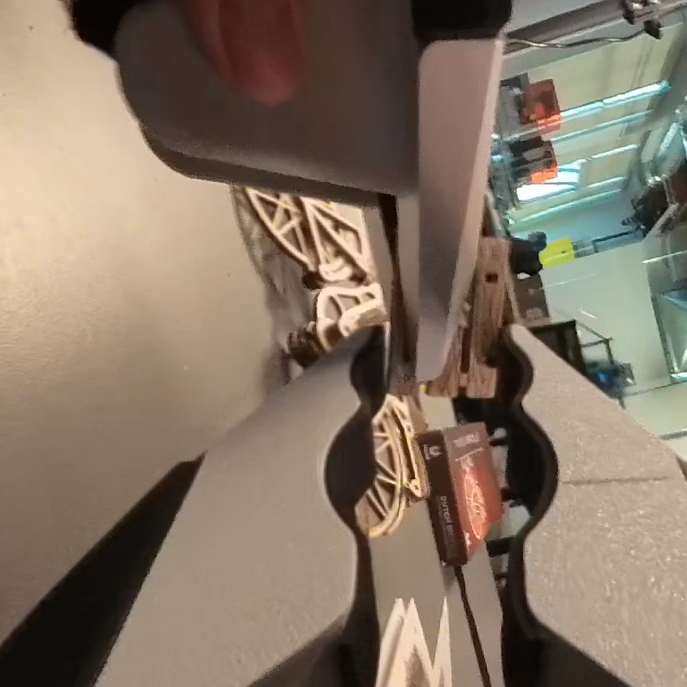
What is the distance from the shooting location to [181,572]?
3.14 inches

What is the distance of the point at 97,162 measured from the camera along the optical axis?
0.184 m

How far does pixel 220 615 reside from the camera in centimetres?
7.4

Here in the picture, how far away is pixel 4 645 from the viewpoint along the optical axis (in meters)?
0.074

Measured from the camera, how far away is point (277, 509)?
88 millimetres

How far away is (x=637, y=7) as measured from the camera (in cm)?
68.7

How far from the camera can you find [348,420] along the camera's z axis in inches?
4.06

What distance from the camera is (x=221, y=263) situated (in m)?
0.234

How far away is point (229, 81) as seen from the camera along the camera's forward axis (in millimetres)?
109
